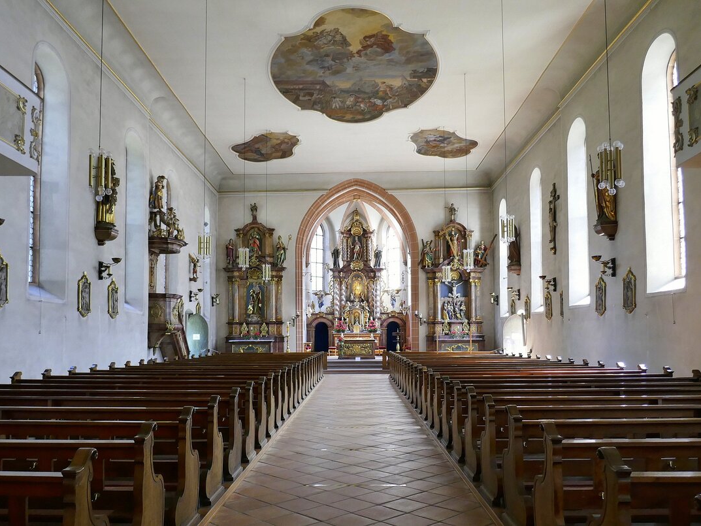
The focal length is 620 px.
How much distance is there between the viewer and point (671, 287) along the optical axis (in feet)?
32.8

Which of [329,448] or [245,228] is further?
[245,228]

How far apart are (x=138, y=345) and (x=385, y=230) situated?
64.9 feet

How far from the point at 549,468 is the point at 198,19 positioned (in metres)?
11.0

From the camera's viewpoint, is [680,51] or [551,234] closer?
[680,51]

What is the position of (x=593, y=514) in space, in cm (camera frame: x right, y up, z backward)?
(137, -142, -351)

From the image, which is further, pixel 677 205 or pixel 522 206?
pixel 522 206

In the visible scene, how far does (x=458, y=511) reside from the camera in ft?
15.8

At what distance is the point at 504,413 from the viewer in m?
5.17

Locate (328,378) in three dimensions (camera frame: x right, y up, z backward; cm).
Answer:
(-63, -338, -1815)

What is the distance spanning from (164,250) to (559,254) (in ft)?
32.8

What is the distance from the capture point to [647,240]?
35.2 ft

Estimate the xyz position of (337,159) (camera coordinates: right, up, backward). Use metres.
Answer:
(-0.47, 3.73, -22.28)

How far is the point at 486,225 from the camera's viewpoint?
949 inches

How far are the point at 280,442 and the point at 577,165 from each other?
10.5 meters

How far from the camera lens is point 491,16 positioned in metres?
11.9

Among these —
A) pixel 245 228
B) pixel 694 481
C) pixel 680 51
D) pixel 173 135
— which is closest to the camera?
pixel 694 481

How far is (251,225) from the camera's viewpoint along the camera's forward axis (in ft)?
79.1

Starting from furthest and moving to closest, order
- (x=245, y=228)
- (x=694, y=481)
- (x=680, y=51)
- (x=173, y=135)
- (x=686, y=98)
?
(x=245, y=228), (x=173, y=135), (x=680, y=51), (x=686, y=98), (x=694, y=481)

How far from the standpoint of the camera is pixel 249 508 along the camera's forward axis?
4.92m

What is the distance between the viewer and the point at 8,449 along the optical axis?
3343 millimetres

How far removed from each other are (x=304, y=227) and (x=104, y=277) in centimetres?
1239

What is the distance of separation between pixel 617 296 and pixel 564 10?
18.0 ft
